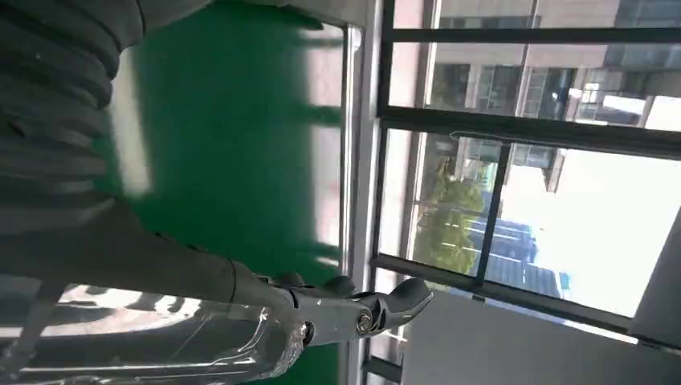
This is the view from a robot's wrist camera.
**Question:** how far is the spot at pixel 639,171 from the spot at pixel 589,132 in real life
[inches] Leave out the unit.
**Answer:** 15.2

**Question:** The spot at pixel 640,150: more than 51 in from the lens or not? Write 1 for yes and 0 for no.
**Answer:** 1

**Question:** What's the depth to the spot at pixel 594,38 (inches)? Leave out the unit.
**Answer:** 85.8

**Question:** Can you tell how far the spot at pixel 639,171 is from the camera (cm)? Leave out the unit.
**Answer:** 219.8

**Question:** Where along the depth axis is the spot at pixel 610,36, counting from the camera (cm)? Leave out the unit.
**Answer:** 214.4

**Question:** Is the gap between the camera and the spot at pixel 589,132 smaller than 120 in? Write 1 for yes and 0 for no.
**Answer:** 1

